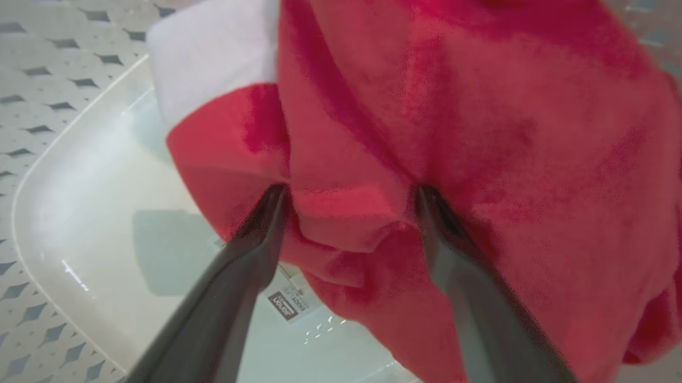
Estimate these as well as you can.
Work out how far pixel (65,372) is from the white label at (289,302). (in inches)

approx. 4.1 inches

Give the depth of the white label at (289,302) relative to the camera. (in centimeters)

approx. 17.1 centimeters

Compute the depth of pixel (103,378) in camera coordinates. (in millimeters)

approx. 153 millimeters

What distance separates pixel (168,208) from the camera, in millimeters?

approx. 149 millimeters

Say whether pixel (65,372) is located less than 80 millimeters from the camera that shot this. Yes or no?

no

